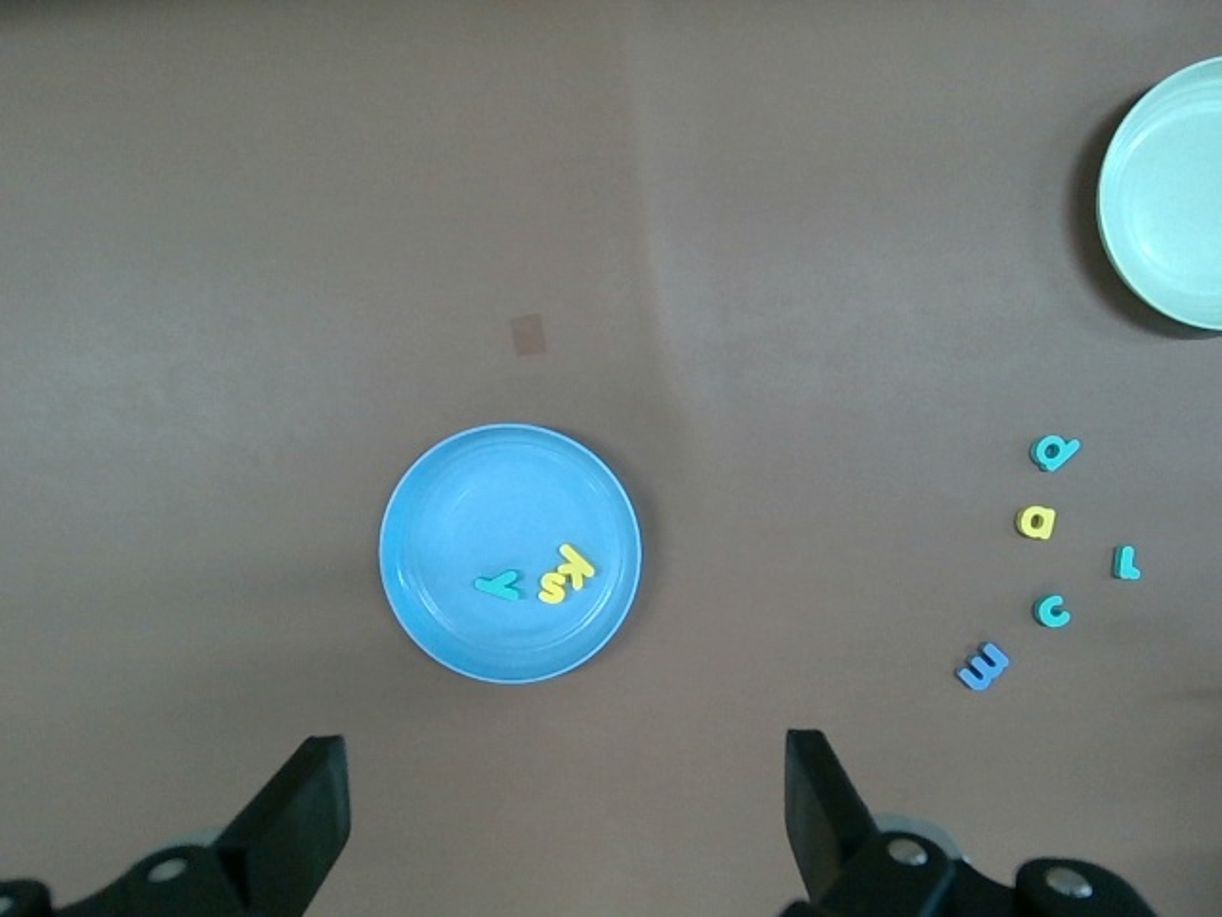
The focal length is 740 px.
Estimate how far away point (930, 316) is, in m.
0.566
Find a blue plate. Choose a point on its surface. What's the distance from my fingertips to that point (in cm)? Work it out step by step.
Where the fingertips would meet: pixel (570, 746), depth ≈ 16.4 cm
Blue plate: pixel (478, 524), depth ≈ 57.5 cm
Forward = object depth - fingertip depth = 57.5 - 16.4 = 41.1 cm
Right of the fingertips ≈ -9.7 cm
Down from the fingertips ≈ -1.8 cm
Straight-line distance = sqrt(forward^2 + right^2 + down^2) = sqrt(41.1^2 + (-9.7)^2 + (-1.8)^2) = 42.3 cm
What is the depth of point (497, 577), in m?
0.576
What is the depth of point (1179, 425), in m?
0.569
